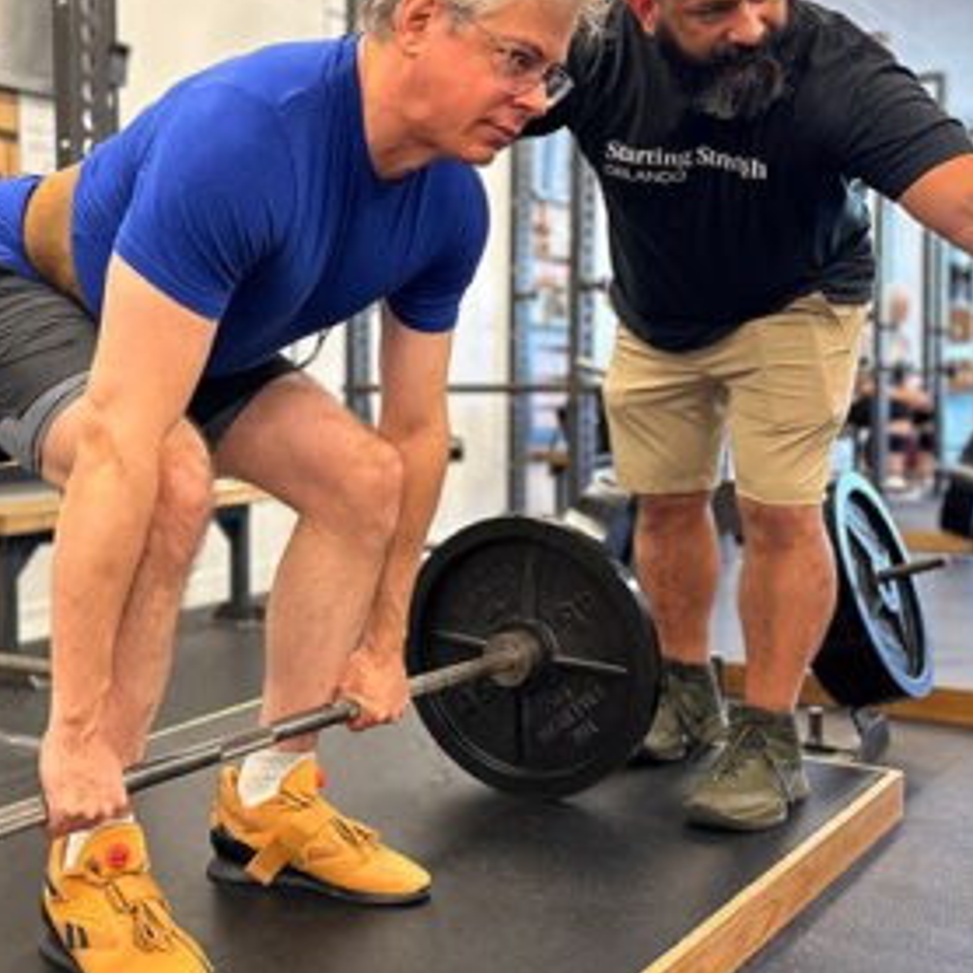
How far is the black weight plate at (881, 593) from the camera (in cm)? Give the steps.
Opposite edges: (856, 473), (853, 711)
Real size ≈ 37.6 cm
Size in pixels = sqrt((856 - 853)^2 + (711 - 473)^2) = 238 px
Focal length ≈ 1430 px
Depth = focal length * real size / size in pixels = 1430 * 37.6 / 238 = 225.9 cm
